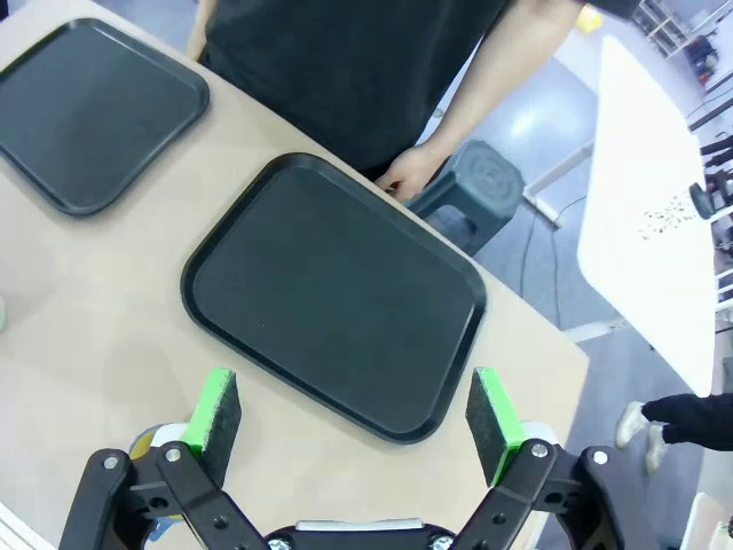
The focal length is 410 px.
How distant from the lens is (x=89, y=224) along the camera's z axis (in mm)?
399

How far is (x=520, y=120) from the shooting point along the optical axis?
212.1 cm

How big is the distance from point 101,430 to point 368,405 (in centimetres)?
29.9

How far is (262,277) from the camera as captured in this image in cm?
45.9

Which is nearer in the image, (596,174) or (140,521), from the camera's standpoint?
(140,521)

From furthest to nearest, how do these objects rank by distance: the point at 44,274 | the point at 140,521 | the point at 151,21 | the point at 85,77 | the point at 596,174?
1. the point at 151,21
2. the point at 596,174
3. the point at 85,77
4. the point at 44,274
5. the point at 140,521

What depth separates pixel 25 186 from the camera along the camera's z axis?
0.374m

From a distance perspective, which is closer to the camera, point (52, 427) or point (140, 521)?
point (140, 521)

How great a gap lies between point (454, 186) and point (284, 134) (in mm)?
828

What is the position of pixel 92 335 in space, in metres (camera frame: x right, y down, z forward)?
(-0.293, 0.055, 0.370)

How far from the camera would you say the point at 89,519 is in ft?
0.207

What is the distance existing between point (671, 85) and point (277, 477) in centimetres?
470.0

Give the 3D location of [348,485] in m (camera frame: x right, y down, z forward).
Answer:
(-0.021, 0.225, 0.426)

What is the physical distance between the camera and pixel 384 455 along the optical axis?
45.1 cm

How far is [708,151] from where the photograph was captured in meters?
2.657

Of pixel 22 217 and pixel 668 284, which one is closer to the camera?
pixel 22 217

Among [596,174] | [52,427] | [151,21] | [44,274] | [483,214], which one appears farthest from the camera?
[151,21]

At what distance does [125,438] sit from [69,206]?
0.886 ft

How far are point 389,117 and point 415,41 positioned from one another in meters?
0.126

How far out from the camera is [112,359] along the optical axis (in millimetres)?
372

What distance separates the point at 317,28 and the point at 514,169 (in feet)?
3.690

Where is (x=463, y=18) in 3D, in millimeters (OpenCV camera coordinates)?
(107, -297, 389)

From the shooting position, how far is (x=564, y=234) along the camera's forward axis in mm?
1978
